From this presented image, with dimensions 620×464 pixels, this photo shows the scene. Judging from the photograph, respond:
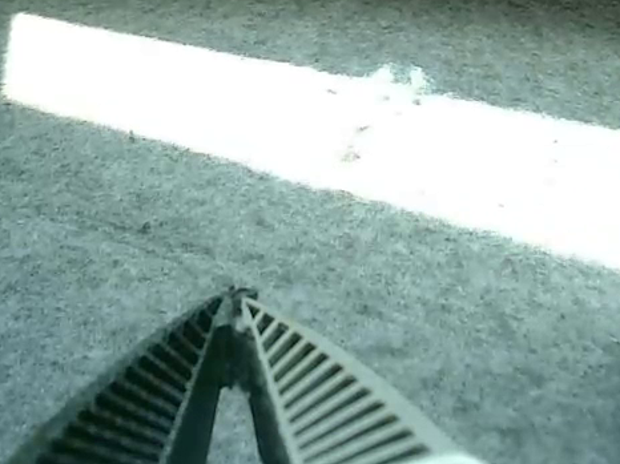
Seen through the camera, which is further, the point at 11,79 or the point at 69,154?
the point at 11,79

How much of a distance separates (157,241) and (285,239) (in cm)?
5.1

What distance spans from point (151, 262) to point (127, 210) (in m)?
0.03

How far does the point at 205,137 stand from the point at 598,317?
0.575 feet

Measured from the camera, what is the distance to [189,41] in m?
0.32

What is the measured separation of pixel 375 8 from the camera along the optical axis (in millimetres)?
345

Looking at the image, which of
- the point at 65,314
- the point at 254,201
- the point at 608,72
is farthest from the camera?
the point at 608,72

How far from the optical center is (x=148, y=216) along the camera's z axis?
0.24m

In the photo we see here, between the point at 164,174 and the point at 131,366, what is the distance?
166 millimetres

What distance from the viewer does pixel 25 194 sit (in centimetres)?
24.9

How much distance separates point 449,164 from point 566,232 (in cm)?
5.4

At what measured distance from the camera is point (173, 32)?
0.33 metres

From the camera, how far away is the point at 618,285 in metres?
0.23

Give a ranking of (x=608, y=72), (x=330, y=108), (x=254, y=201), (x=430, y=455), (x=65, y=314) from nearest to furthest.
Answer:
1. (x=430, y=455)
2. (x=65, y=314)
3. (x=254, y=201)
4. (x=330, y=108)
5. (x=608, y=72)

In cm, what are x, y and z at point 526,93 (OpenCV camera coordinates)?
(10.6, -6.8, 30.1)

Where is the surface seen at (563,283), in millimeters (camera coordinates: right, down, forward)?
(94, 19, 232)

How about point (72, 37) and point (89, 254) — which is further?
point (72, 37)

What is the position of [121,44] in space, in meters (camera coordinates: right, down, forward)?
(-0.102, -0.102, 0.317)

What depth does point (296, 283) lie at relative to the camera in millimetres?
227

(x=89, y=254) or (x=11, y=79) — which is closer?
(x=89, y=254)

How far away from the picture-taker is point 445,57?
318 mm

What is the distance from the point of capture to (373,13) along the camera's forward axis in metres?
0.34
